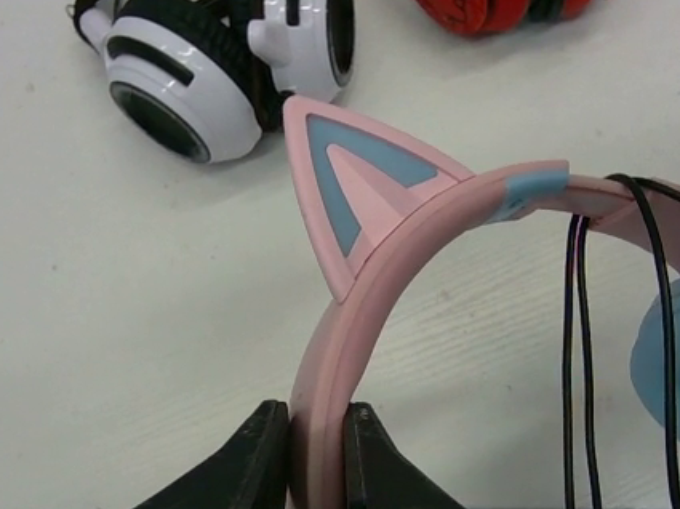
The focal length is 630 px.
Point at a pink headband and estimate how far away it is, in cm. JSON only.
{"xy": [384, 200], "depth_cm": 15.3}
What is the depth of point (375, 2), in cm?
41.7
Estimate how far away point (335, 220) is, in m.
0.15
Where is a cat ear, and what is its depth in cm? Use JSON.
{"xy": [362, 173], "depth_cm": 15.5}
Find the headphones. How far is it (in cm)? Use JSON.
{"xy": [202, 82], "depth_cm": 31.6}
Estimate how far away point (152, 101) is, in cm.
32.6
